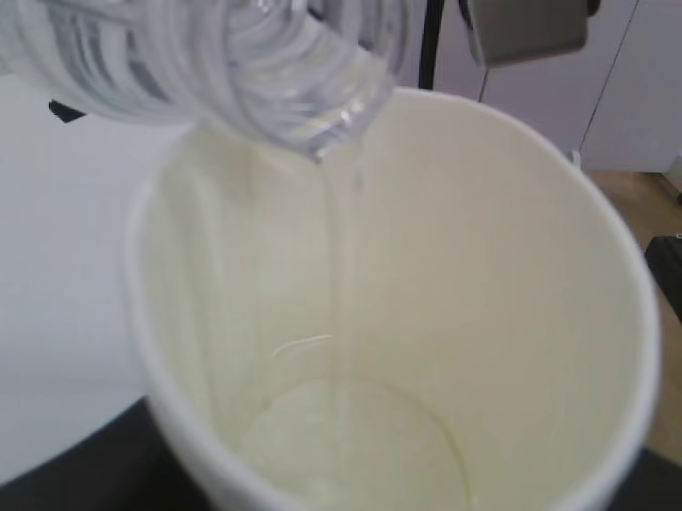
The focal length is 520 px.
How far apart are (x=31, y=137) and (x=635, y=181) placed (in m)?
2.111

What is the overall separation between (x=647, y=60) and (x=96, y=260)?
1.828 meters

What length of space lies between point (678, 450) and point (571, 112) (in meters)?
1.111

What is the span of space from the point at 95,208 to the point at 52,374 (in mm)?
179

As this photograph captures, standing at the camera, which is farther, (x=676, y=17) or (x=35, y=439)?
(x=676, y=17)

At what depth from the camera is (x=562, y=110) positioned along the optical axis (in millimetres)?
1788

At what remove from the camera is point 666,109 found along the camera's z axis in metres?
1.826

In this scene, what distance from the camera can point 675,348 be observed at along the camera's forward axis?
1.344 m

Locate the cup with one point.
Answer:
(512, 277)

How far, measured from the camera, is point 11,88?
634 mm

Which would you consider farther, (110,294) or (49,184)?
(49,184)

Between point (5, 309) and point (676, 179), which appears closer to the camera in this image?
point (5, 309)

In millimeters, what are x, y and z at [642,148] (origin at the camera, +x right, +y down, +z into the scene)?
(1104, -330, 1943)

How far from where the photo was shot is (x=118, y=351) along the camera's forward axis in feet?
1.127

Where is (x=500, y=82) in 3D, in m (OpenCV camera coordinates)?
(0.510, -0.500, 1.691)

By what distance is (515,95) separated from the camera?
172.7 cm

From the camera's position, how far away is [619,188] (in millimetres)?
2014

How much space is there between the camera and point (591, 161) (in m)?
1.962
